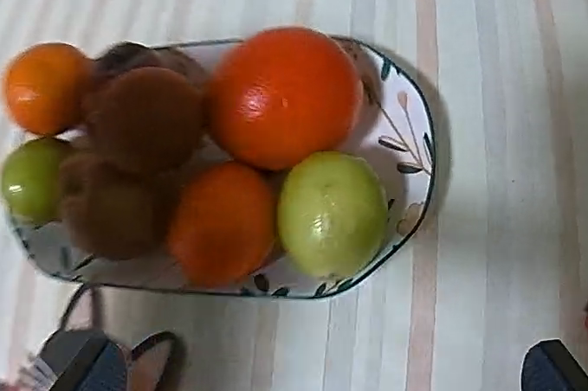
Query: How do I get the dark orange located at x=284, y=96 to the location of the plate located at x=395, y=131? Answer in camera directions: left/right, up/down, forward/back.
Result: 6.0 cm right, 1.1 cm down, 5.1 cm forward
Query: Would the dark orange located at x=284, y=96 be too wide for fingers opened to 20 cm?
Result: no
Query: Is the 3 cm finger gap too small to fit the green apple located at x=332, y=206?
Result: yes
